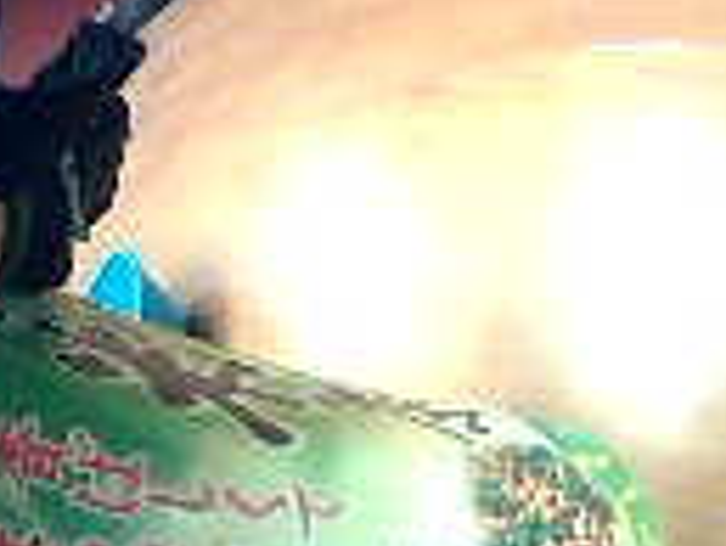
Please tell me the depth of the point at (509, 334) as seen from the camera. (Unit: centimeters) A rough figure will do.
Its depth is about 19 cm.
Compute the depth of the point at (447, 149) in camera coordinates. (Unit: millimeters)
Around 256 mm.
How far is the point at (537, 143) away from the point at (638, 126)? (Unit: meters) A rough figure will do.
Roughly 0.06 m.
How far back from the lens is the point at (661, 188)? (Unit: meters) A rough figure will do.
Estimated at 0.17 m.
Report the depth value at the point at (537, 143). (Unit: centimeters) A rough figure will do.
Looks like 22 cm.
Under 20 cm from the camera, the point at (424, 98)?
no
